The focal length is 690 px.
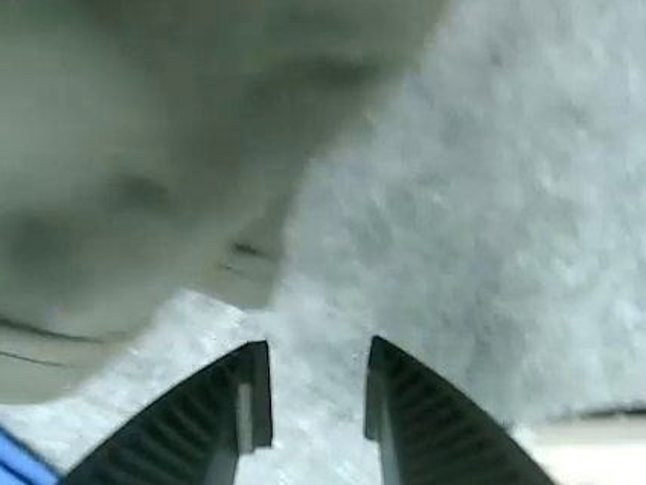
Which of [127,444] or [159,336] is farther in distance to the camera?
[159,336]

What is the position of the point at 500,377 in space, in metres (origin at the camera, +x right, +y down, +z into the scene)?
(0.055, 0.042, 0.216)

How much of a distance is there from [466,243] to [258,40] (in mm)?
80

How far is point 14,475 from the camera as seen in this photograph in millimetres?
214

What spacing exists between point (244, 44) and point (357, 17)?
2.8 cm

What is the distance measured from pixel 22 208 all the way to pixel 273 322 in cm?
7.5

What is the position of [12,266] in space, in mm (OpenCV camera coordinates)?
(-78, 6, 173)

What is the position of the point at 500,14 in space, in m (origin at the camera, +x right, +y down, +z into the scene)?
(0.043, -0.055, 0.167)

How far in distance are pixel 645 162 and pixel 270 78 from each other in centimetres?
10.4

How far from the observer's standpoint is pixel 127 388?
0.680ft

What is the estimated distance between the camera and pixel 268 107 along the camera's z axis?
0.561ft

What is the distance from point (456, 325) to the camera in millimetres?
207

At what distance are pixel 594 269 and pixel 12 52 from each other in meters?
0.164

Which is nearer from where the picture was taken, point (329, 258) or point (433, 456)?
point (433, 456)

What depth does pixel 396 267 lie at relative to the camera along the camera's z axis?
0.196 meters

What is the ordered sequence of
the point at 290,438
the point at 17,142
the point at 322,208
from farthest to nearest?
the point at 290,438 → the point at 322,208 → the point at 17,142

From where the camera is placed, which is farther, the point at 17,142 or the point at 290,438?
the point at 290,438

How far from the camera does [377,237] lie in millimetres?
191

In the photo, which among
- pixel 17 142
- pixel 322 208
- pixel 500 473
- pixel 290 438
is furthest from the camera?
pixel 290 438

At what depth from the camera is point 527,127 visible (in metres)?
0.181

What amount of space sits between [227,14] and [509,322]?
11.9 centimetres

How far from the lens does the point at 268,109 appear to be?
0.562 ft

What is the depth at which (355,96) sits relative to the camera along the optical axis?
173 millimetres
